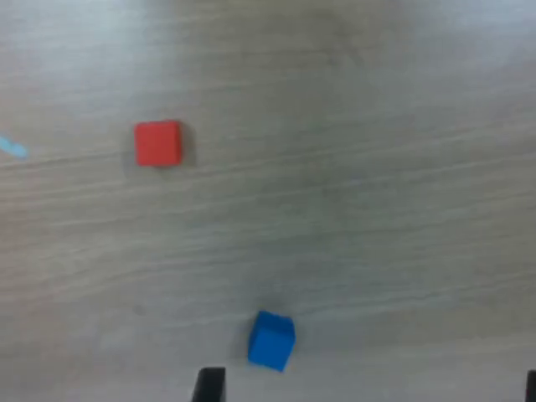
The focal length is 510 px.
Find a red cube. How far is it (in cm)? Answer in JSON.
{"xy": [159, 144], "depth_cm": 30.8}
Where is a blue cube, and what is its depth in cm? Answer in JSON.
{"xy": [270, 340], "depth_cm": 33.2}
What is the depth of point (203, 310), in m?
0.36
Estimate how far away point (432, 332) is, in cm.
36.3
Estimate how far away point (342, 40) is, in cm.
32.4
